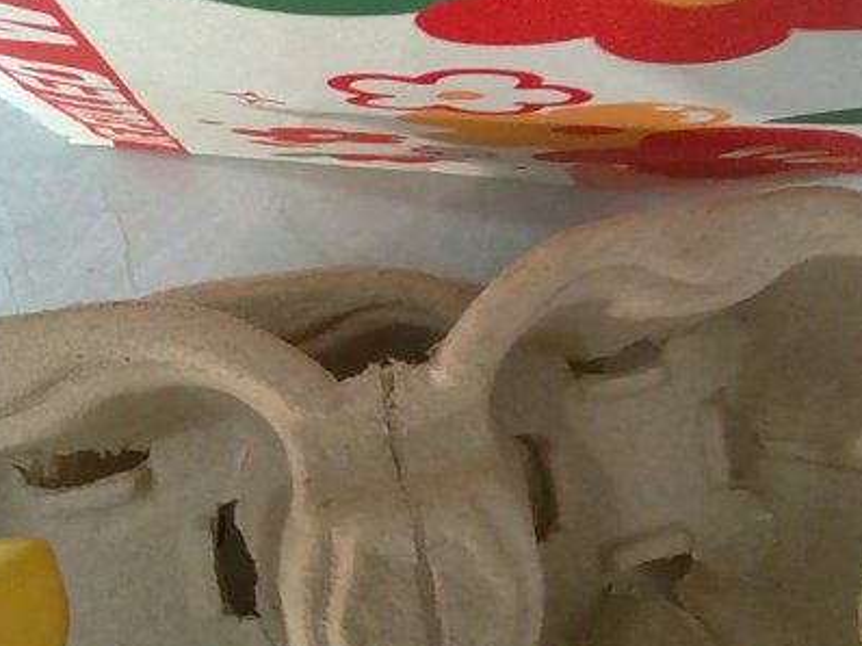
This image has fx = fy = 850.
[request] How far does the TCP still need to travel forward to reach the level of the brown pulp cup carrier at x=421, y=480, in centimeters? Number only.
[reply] 3.2
